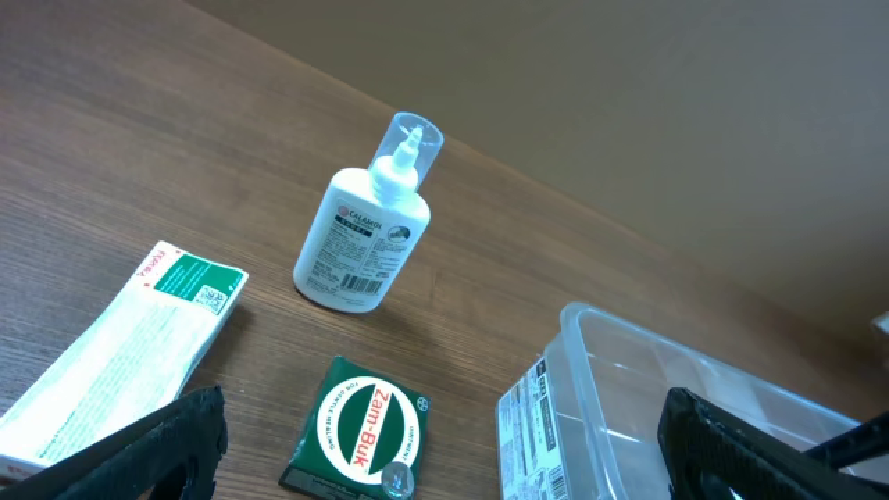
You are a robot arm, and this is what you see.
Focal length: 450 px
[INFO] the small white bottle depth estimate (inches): 10.2
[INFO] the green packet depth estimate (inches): 9.1
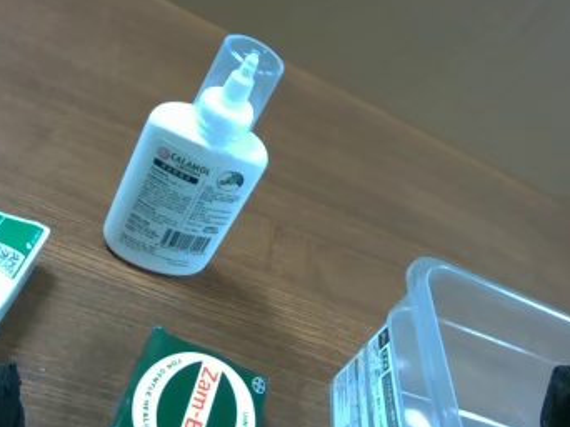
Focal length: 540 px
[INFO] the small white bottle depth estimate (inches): 10.2
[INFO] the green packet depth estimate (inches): 9.1
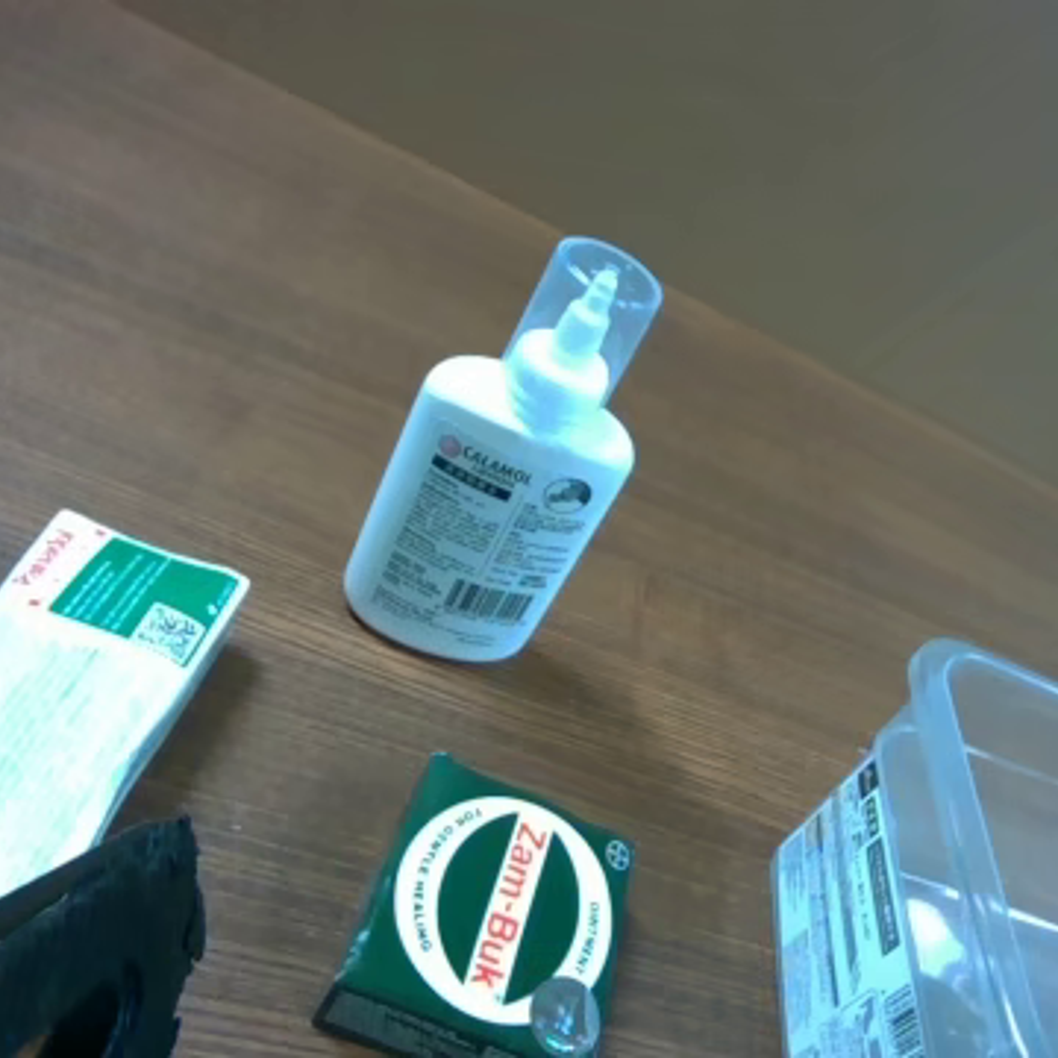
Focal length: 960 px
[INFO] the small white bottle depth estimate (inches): 10.2
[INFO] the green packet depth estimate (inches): 9.1
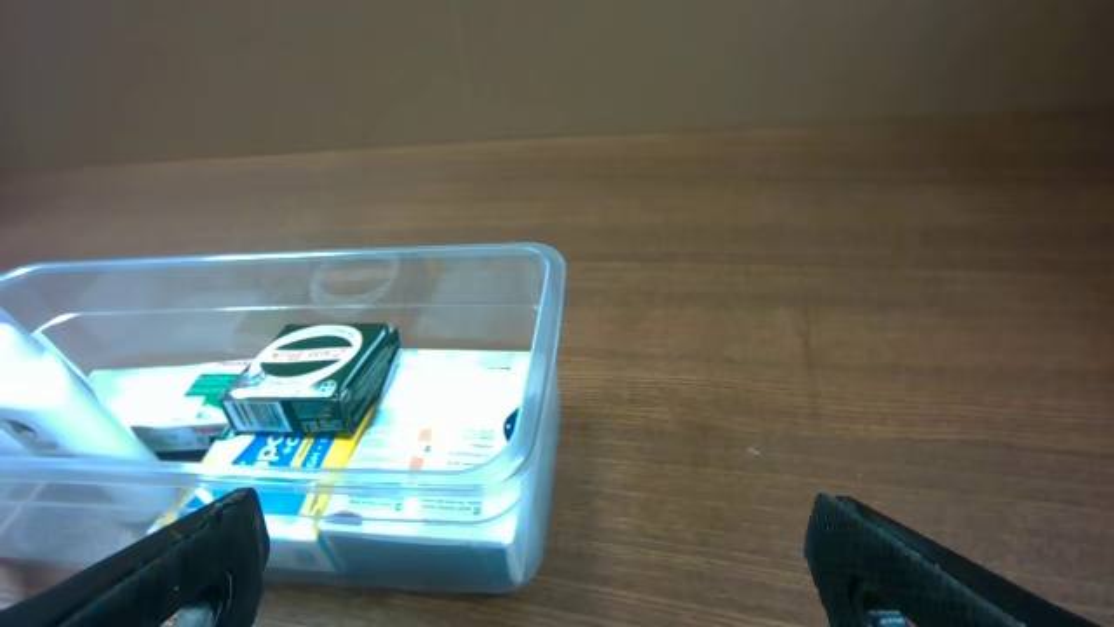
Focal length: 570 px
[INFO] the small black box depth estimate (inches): 10.3
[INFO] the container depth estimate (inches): 12.6
